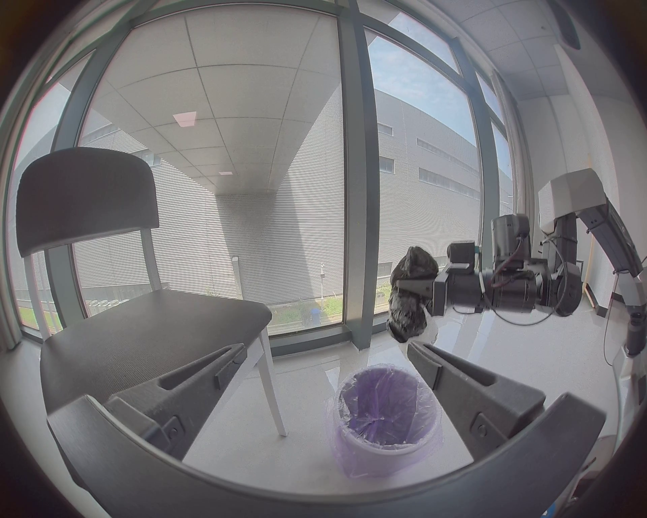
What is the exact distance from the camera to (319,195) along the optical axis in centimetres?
73.5

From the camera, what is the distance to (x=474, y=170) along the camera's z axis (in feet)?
3.62

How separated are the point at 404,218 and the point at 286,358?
940 mm

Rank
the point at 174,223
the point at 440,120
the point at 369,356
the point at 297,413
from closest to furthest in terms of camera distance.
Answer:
the point at 297,413
the point at 174,223
the point at 369,356
the point at 440,120

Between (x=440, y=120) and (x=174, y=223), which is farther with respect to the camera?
(x=440, y=120)

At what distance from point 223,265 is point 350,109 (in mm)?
886

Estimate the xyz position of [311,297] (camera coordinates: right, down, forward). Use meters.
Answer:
(-0.054, 0.176, 0.817)

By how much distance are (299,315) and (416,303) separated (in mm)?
659

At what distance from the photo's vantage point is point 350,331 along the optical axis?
0.83m

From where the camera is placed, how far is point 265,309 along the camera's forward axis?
29.7cm

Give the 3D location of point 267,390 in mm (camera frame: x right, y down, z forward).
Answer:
(-127, 292, 326)

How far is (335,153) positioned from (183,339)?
836mm

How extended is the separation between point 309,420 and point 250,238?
0.69m

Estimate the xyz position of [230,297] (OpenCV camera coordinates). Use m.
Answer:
(-0.396, 0.160, 0.687)

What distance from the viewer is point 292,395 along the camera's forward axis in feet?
1.73

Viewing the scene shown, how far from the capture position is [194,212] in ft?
1.89

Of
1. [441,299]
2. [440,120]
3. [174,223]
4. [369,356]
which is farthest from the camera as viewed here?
[440,120]

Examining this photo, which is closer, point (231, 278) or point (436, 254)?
point (231, 278)

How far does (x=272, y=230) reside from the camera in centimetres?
69.7

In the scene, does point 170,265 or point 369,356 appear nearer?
point 170,265

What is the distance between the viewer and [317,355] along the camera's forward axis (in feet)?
2.44

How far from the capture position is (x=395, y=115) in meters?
0.77

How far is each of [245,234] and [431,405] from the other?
0.79 metres
